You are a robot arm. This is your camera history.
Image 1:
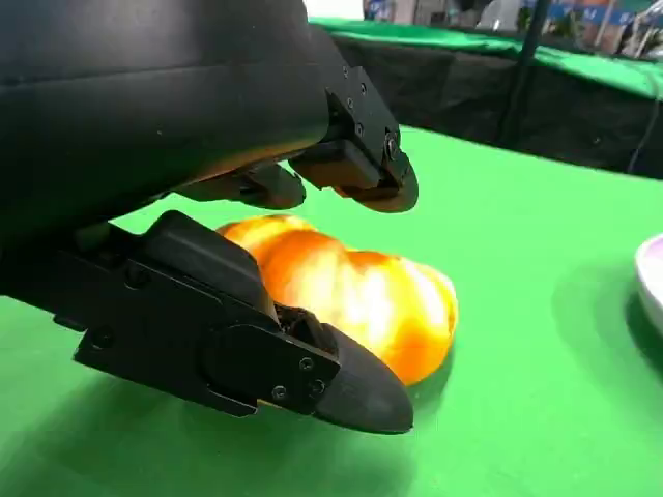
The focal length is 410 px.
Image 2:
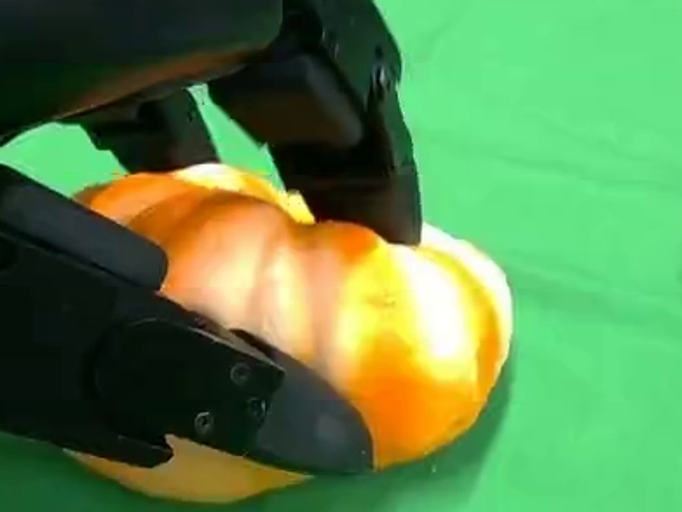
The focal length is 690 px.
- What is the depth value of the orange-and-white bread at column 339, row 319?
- Maybe 5.1 inches.
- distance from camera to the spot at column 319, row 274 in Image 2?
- It's 5.2 inches away.
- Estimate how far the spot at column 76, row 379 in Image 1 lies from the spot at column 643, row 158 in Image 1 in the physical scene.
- Somewhere around 35.5 inches.
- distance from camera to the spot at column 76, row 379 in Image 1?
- I'd say 5.8 inches.
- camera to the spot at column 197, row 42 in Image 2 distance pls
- Its depth is about 3.0 inches.
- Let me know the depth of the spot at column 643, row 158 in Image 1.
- Close to 28.8 inches.
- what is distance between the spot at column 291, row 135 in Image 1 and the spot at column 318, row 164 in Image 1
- I get 1.6 inches.
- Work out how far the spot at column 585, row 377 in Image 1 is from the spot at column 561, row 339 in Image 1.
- ~0.9 inches
